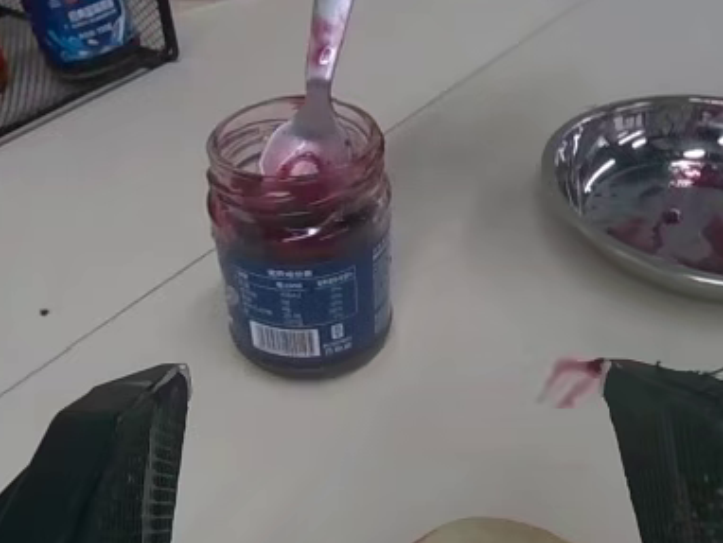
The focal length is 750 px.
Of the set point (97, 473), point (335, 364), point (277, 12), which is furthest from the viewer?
point (277, 12)

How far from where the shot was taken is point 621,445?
98 mm

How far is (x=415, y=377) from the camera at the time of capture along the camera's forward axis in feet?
0.844

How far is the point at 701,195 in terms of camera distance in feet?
1.069

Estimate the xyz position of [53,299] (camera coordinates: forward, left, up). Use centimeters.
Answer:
(29.6, 12.4, -1.2)

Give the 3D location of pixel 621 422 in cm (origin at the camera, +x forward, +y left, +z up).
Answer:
(9.8, -3.4, -2.0)

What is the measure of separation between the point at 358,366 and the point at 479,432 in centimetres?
4.8

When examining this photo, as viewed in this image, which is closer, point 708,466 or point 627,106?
point 708,466

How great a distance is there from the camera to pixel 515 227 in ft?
1.062

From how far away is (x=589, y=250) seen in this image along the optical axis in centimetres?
30.9

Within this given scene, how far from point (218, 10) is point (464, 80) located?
0.205 metres

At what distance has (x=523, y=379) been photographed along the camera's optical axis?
0.836 ft

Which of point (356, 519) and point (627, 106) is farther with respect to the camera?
point (627, 106)

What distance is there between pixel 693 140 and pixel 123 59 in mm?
319

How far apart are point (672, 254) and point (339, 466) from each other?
0.525 ft

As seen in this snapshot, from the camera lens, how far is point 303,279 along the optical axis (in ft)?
0.740

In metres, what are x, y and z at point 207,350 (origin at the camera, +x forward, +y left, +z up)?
(0.271, 0.057, -0.029)

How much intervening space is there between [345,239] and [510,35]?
0.313m

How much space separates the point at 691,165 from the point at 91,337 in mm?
265

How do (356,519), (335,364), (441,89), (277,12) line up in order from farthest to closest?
(277,12) → (441,89) → (335,364) → (356,519)

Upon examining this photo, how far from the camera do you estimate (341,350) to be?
24.8cm

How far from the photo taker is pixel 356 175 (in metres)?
0.221

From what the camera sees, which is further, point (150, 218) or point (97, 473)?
point (150, 218)
